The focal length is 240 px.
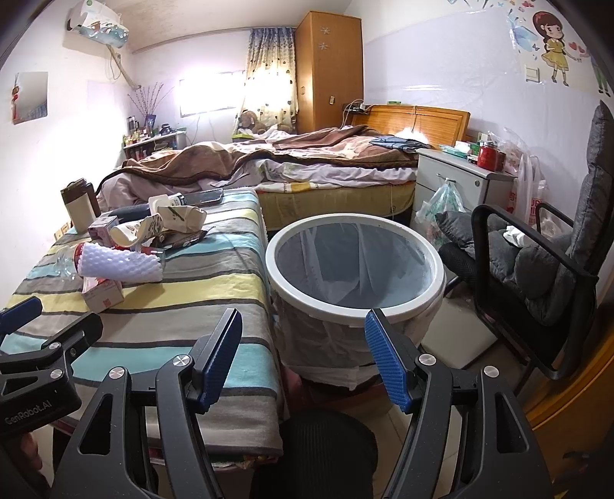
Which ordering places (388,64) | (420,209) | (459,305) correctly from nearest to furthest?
1. (459,305)
2. (420,209)
3. (388,64)

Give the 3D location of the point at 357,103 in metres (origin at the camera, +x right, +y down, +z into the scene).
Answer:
(0.552, -1.464, 1.919)

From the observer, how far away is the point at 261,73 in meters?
2.240

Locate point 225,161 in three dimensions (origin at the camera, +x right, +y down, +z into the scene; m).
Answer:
(-0.361, -0.450, 1.039)

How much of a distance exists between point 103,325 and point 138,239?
127mm

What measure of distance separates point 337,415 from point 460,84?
1675mm

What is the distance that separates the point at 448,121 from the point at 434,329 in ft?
3.727

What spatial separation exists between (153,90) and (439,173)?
126.01 inches

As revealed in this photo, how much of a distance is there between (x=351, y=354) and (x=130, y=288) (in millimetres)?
290

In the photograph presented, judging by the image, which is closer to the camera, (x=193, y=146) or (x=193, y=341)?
(x=193, y=341)

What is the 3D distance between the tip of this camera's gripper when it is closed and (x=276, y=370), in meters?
0.101

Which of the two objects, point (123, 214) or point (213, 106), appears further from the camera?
point (213, 106)

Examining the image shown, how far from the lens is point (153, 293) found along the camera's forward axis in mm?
246

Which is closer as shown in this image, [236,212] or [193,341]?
[193,341]

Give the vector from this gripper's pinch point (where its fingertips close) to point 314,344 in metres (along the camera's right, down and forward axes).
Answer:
(0.015, 0.070, 0.136)

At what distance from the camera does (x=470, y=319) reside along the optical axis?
0.786 meters

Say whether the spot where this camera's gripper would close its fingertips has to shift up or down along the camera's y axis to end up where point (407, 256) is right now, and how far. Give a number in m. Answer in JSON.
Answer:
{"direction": "up", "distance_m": 0.032}

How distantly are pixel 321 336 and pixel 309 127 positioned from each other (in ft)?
8.085

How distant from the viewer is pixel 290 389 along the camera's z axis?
1.304 feet

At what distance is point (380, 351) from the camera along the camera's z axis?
9.1cm

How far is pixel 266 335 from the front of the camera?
21.2cm

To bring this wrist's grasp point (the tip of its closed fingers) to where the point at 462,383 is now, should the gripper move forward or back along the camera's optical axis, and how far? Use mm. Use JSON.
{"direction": "back", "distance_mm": 68}

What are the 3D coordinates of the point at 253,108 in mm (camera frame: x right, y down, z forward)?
(-584, -1800, 2490)

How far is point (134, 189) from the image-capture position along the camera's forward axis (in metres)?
0.798

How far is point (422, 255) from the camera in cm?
32.0

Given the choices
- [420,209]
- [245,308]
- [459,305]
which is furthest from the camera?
[420,209]

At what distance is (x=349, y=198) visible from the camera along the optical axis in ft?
3.204
